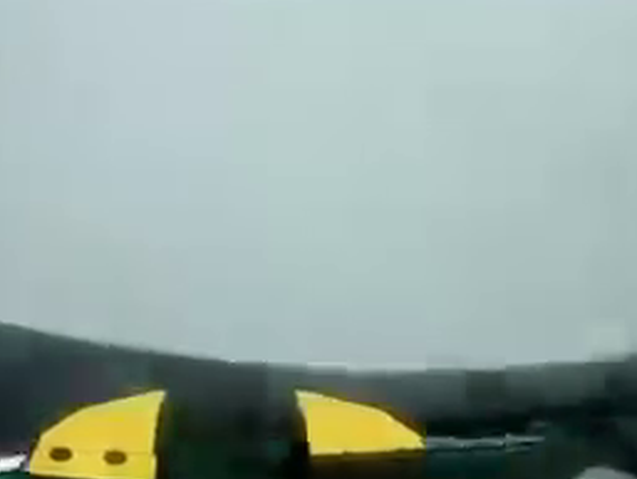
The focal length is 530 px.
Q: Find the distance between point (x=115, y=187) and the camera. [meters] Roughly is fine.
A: 0.58 meters
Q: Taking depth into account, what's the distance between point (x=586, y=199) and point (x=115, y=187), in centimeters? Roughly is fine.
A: 58 centimeters
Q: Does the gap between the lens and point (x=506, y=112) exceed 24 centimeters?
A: yes
